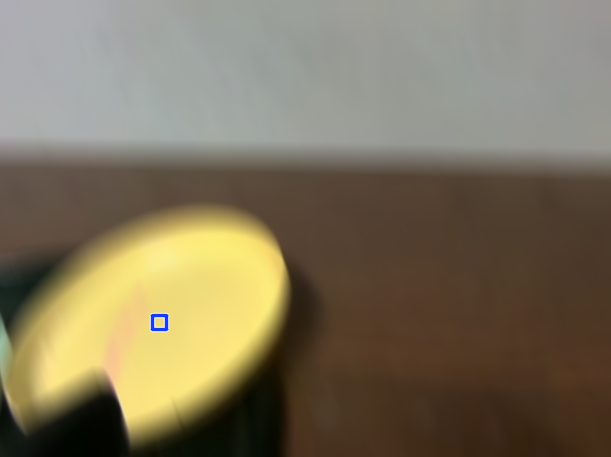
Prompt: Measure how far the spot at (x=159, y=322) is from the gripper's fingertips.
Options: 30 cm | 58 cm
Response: 30 cm

